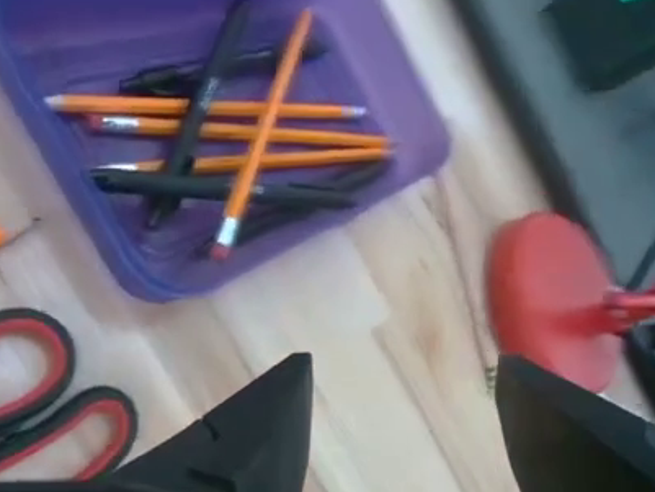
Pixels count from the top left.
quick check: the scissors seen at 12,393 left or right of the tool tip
Left.

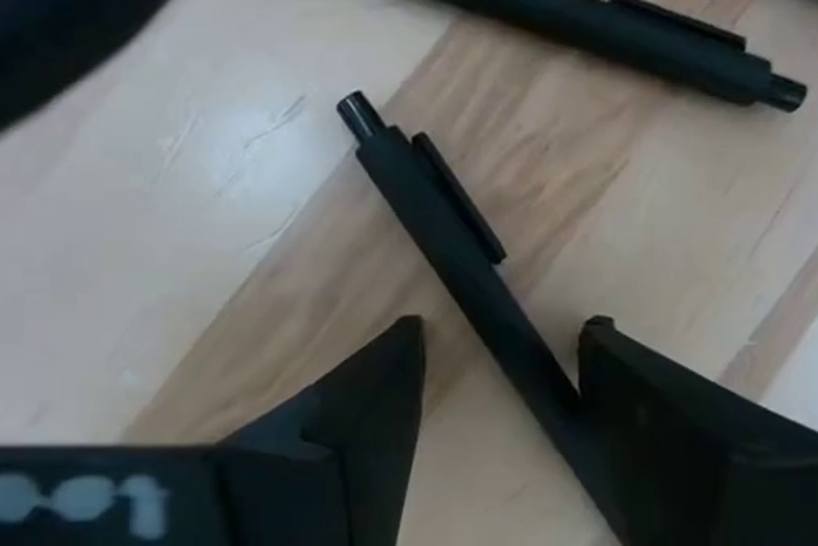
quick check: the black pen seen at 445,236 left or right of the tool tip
Left.

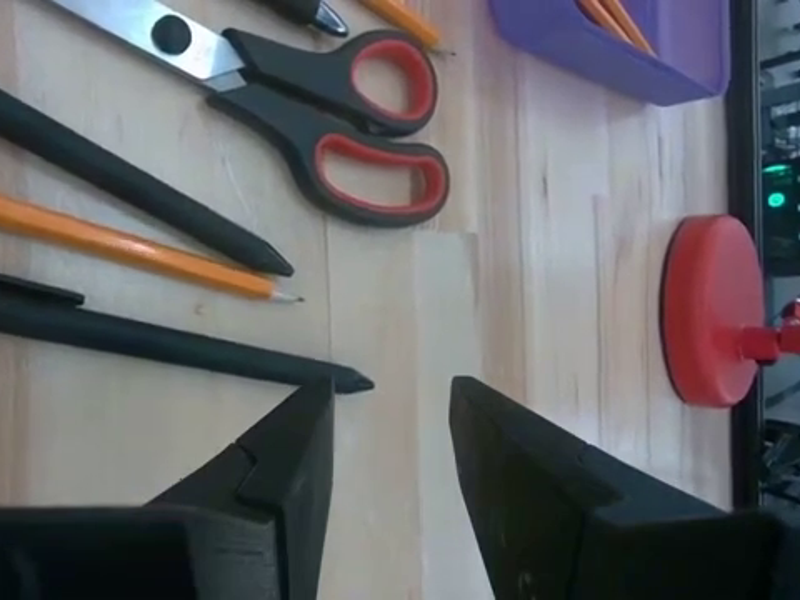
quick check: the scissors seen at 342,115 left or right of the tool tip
Left.

